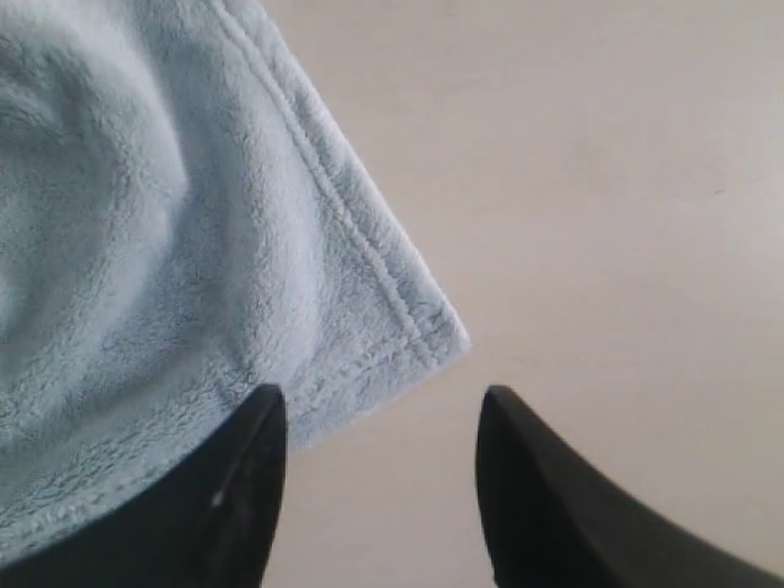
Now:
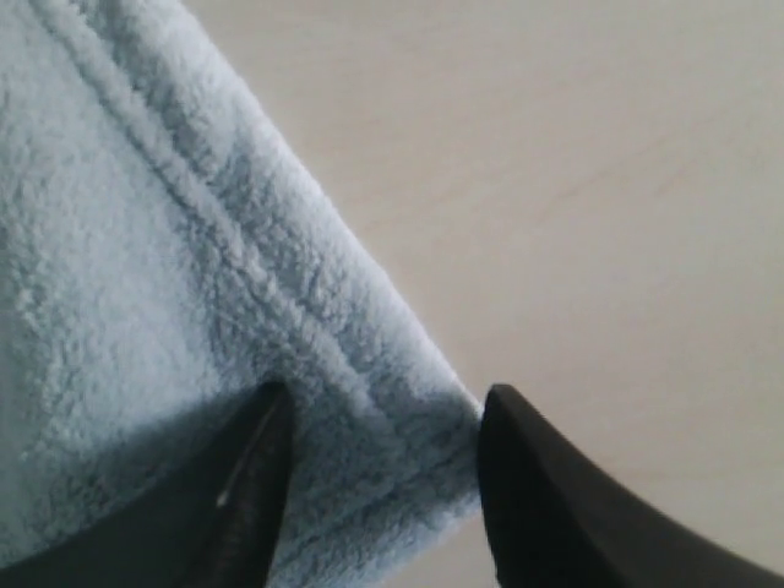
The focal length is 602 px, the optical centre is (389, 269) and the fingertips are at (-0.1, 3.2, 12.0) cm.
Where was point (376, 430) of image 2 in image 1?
[400, 310]
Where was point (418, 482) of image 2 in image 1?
[419, 340]
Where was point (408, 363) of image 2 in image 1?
[416, 274]
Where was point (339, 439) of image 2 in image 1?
[383, 314]
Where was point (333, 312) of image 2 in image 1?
[383, 245]
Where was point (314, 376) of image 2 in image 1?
[372, 277]
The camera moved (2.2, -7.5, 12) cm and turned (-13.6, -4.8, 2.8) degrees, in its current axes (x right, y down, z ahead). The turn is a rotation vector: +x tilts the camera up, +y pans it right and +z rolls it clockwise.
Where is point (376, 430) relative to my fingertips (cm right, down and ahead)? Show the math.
Same point in image 1: (400, 310)
Lens distortion: small
Corrected for the turn = (400, 310) rotated by (13.6, 4.8, -2.8) degrees = (450, 164)
Shift in y = 164 − 430 = -266 px
Pixels from centre = 164 − 269 = -105 px
Depth = (focal length × move down − pixels from centre × move ahead) ÷ shift = (602 × (-7.5) − (-105) × 12) ÷ (-266) = (-4515 − (-1260)) ÷ (-266) = -3255 ÷ (-266) = 12.2 cm
Right of the camera = (x − centre x) × depth ÷ focal length = (376 − 389) × 12.2 ÷ 602 = -0.3 cm
Down from the camera = (y − centre y) × depth ÷ focal length = (430 − 269) × 12.2 ÷ 602 = 3.3 cm
Offset = (right, down, depth) − fingertips = (-0.3, 3.3, 12.2) − (-0.1, 3.2, 12.0) = (-0.2, 0.1, 0.2) cm
Between the fingers? yes
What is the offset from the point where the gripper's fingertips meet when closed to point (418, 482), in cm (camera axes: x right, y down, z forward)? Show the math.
Same point in image 1: (419, 340)
Lens distortion: small
Corrected for the turn = (419, 340) rotated by (13.6, 4.8, -2.8) degrees = (470, 194)
Shift in y = 194 − 482 = -288 px
Pixels from centre = 194 − 269 = -75 px
Depth = (focal length × move down − pixels from centre × move ahead) ÷ shift = (602 × (-7.5) − (-75) × 12) ÷ (-288) = (-4515 − (-900)) ÷ (-288) = -3615 ÷ (-288) = 12.6 cm
Right of the camera = (x − centre x) × depth ÷ focal length = (418 − 389) × 12.6 ÷ 602 = 0.6 cm
Down from the camera = (y − centre y) × depth ÷ focal length = (482 − 269) × 12.6 ÷ 602 = 4.5 cm
Offset = (right, down, depth) − fingertips = (0.6, 4.5, 12.6) − (-0.1, 3.2, 12.0) = (0.7, 1.3, 0.6) cm
Between the fingers? maybe
